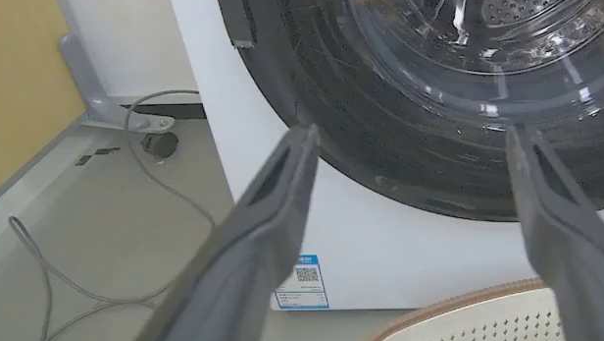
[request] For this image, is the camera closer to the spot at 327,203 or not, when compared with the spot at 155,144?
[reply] Yes
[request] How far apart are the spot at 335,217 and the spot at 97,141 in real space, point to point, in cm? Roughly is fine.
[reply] 81
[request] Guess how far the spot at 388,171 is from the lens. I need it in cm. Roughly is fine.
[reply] 47
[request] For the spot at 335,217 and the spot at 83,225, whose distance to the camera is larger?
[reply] spot at 83,225
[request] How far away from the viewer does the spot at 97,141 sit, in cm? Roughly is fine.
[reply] 120
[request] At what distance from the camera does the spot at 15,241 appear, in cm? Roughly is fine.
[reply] 100
